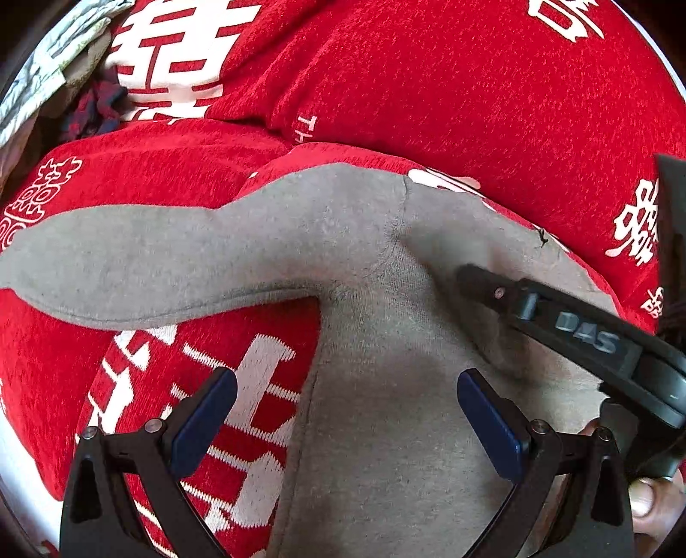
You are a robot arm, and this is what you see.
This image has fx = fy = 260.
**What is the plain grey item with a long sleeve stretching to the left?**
A grey garment

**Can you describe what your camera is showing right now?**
A grey garment is spread out on red fabric printed with white characters, with my dark gripper jaws in front of it and other folded fabrics in the upper left corner.

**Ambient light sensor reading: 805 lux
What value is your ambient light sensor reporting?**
805 lux

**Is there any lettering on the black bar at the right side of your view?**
Yes, the black bar has lettering on it.

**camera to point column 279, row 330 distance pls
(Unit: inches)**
5.8

